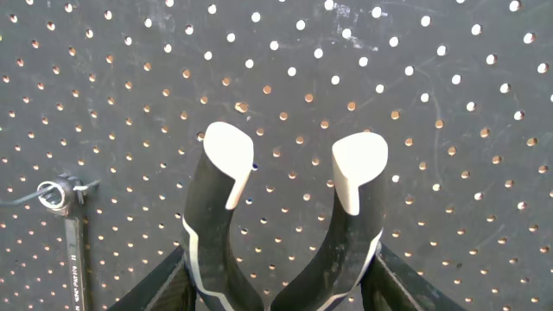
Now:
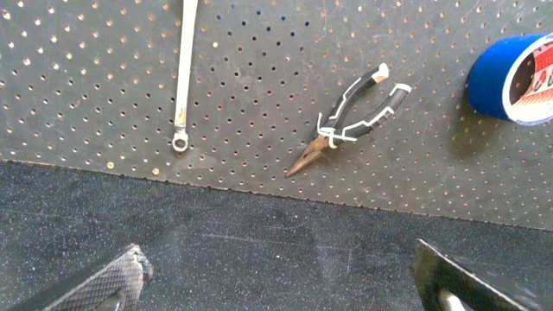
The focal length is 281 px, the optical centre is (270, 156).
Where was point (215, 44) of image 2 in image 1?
[115, 253]
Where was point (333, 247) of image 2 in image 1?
out of view
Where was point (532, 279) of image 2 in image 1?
out of view
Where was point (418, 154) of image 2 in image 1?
out of view
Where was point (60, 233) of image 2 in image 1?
out of view
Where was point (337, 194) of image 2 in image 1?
out of view
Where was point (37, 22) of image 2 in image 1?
out of view
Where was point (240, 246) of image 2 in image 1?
out of view
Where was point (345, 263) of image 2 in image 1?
out of view
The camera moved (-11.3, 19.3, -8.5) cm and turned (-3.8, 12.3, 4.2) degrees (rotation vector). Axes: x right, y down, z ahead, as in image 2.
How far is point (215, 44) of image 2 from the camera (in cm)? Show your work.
In image 1: (115, 253)
Lens distortion: small
Corrected for the turn = (115, 253) rotated by (3.8, -12.3, -4.2) degrees = (38, 261)
Shift in y = 261 - 44 = 217 px
Pixels from centre = 261 - 156 = 105 px
Depth = (focal length * move down - pixels from centre * move ahead) / shift = (281 * 19.3 - 105 * (-8.5)) / 217 = (5423.3 - (-892.5)) / 217 = 6315.8 / 217 = 29.1 cm
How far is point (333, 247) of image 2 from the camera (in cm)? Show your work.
In image 1: out of view, so can't triangulate
Depth ≈ 30.8 cm
